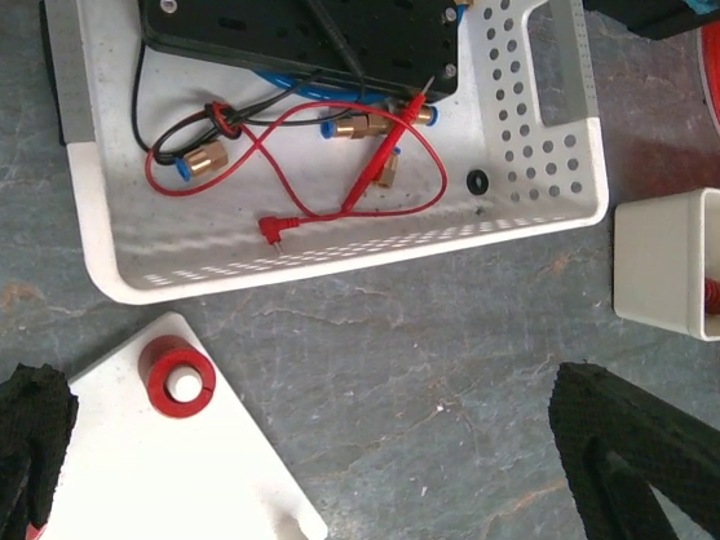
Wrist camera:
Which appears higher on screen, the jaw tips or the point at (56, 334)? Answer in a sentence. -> The point at (56, 334) is higher in the image.
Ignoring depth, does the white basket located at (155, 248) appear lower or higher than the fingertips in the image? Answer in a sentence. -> The white basket located at (155, 248) is higher in the image.
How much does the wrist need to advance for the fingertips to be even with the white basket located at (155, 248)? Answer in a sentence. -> Projected onto the approach axis, the distance from the fingertips to the white basket located at (155, 248) comes to 7.1 inches.
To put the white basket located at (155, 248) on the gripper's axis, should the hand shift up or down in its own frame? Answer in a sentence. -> For pointing at the white basket located at (155, 248), the required vertical shift in gripper coordinates is down.
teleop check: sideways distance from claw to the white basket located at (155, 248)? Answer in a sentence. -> Compared with the fingertips, the white basket located at (155, 248) sits off to the side by 3.7 inches to the left.
